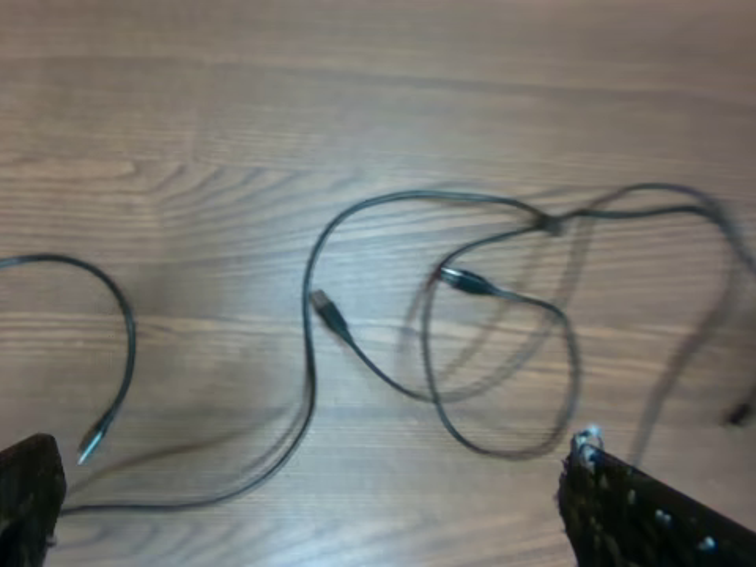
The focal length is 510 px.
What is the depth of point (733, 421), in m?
0.466
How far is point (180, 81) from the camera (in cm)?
42.1
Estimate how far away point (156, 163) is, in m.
0.414
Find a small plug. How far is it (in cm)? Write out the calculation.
Pixel: (326, 309)
Endpoints: (313, 291), (350, 341)
Apparent size = √((350 - 313)² + (341 - 291)²) = 62 px
Physical size ≈ 5.1 cm
Depth = focal length · physical size / apparent size = 510 · 5.1 / 62 = 42.0 cm
